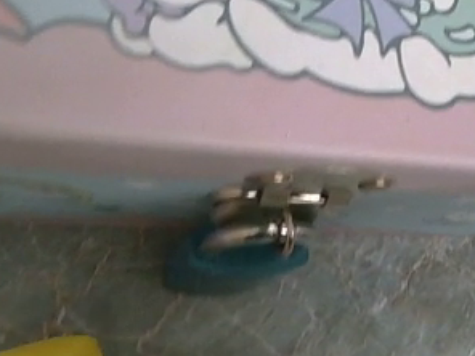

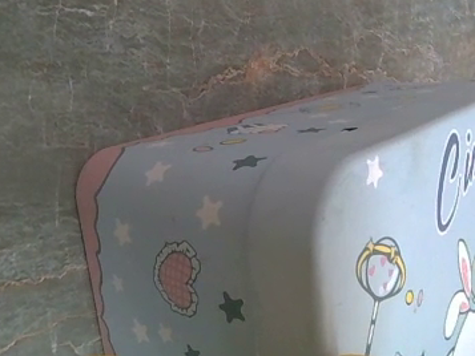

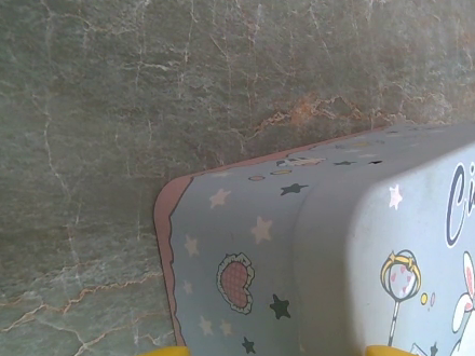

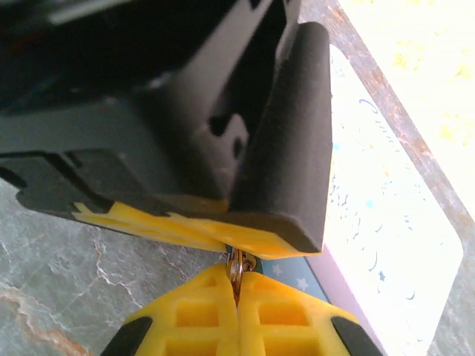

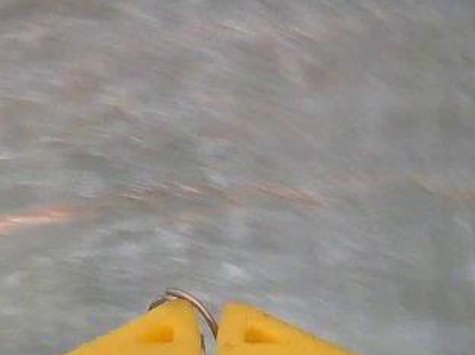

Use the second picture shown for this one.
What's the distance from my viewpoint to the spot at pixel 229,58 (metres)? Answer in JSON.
{"result_m": 0.175}
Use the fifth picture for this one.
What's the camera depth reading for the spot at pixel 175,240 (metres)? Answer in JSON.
{"result_m": 0.225}
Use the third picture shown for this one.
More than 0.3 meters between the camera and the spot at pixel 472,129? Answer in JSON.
{"result": false}
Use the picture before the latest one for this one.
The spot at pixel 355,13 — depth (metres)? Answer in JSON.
{"result_m": 0.516}
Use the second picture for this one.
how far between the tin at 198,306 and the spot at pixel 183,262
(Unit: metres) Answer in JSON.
{"result_m": 0.009}
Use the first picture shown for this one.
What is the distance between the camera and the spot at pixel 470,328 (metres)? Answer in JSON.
{"result_m": 0.163}
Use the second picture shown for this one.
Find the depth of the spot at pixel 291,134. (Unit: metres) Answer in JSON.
{"result_m": 0.114}
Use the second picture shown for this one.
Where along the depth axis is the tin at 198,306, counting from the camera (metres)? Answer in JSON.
{"result_m": 0.100}
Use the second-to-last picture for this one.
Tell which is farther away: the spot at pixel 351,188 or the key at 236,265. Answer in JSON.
{"result": "spot at pixel 351,188"}
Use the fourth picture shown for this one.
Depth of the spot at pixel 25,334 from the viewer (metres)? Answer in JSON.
{"result_m": 0.115}
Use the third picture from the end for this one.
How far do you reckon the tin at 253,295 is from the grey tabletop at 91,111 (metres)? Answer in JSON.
{"result_m": 0.068}
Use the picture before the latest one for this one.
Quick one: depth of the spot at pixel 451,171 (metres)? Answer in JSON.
{"result_m": 0.471}
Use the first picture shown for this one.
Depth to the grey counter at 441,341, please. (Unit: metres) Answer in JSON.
{"result_m": 0.160}
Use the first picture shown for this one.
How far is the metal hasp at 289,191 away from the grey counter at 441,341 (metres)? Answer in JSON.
{"result_m": 0.087}
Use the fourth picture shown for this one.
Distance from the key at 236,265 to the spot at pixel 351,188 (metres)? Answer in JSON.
{"result_m": 0.086}
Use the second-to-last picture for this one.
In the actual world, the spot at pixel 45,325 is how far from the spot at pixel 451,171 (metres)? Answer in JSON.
{"result_m": 0.557}
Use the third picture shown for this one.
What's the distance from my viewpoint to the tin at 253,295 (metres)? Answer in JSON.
{"result_m": 0.099}
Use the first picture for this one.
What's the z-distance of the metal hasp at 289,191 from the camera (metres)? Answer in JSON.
{"result_m": 0.098}
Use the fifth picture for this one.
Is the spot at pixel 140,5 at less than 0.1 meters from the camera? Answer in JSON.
{"result": false}
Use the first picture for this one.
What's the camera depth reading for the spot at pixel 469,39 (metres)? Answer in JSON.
{"result_m": 0.089}
